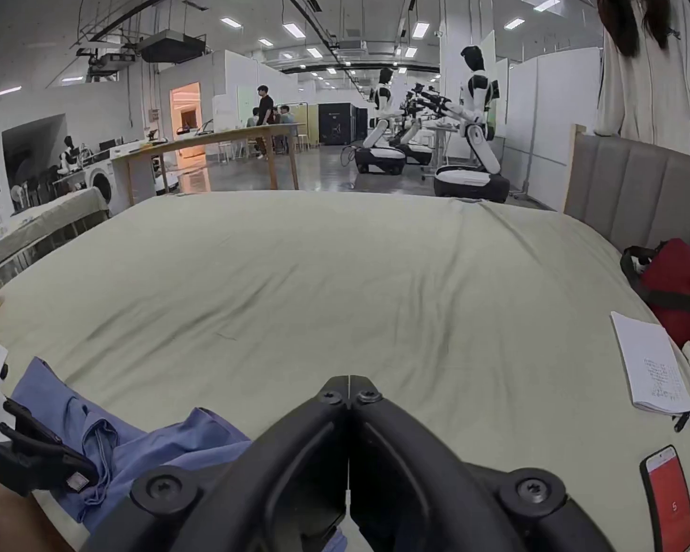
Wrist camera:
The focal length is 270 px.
> How far is the point at (x=349, y=56) from the point at (x=490, y=162)? Measure in meters.
Roughly 6.98 m in a straight line.
> the camera and the point at (x=217, y=48) more than 10 m apart? Reply YES or NO.
NO.
> Find the depth of the point at (x=254, y=37). Measure in meters.
About 5.28 m.
> Distance of the point at (x=131, y=328) from the lens? Measure in meters.
0.33 m from the camera.
> Find the distance between the point at (x=544, y=252) and the camera. Measure in meters.
The camera is 0.53 m from the point at (x=544, y=252).
> Work out how far the point at (x=343, y=256) is from the camera's viewpoint. Measure in meters.
0.53 m, roughly.
> does the camera sit more than 1.2 m from the point at (x=490, y=162)
Reply YES or NO.
YES.
